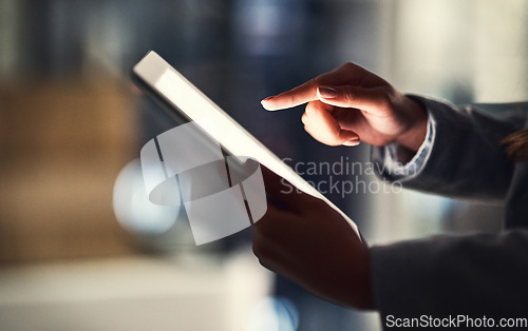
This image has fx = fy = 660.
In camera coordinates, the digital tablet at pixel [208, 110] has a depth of 58 centimeters.
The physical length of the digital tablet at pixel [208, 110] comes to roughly 24 centimeters.
